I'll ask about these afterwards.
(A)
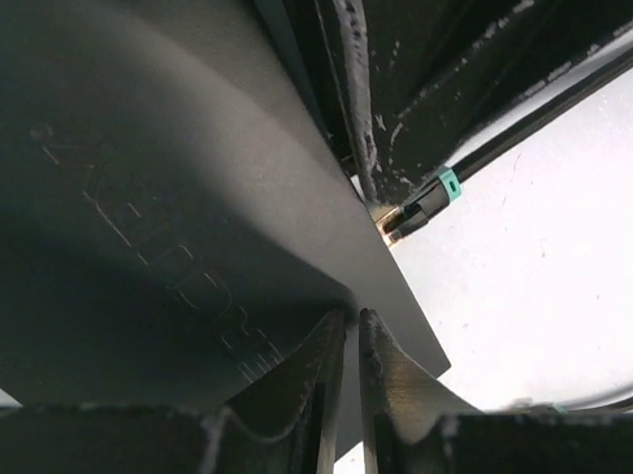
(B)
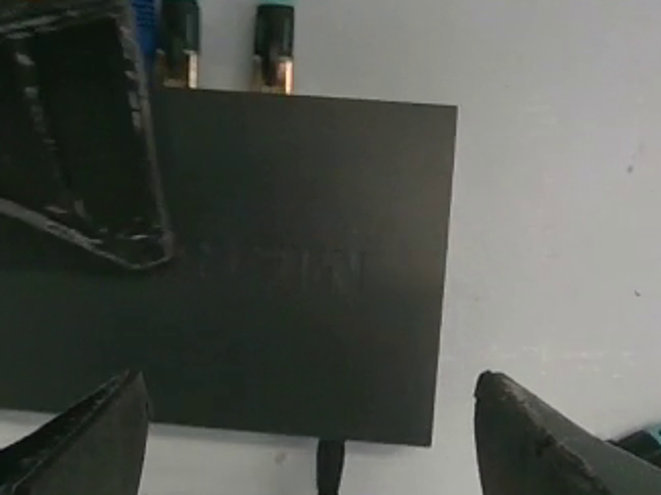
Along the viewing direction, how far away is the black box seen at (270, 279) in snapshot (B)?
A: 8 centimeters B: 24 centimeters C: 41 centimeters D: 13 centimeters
B
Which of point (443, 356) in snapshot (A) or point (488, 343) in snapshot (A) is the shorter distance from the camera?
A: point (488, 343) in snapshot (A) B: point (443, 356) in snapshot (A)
B
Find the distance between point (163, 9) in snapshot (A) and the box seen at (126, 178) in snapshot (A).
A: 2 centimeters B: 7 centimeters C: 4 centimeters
C
